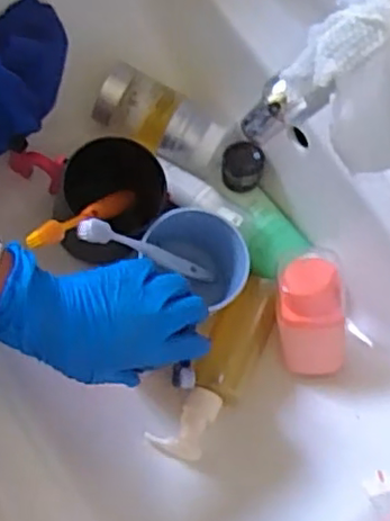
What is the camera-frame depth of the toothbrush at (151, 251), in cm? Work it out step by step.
Edge pixels: (76, 227), (213, 276)
True size across the line of sight ≈ 11.6 cm
Size in the image = √((213 − 76)² + (276 − 227)²) = 145 px
Focal length ≈ 710 px
Distance from the camera = focal length × true size ÷ size in the image = 710 × 11.6 ÷ 145 = 56.8 cm
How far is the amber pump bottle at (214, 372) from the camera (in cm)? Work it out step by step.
Edge pixels: (265, 279), (171, 457)
True size across the line of sight ≈ 16.9 cm
Size in the image = √((265 − 171)² + (457 − 279)²) = 201 px
Distance from the camera = focal length × true size ÷ size in the image = 710 × 16.9 ÷ 201 = 59.7 cm
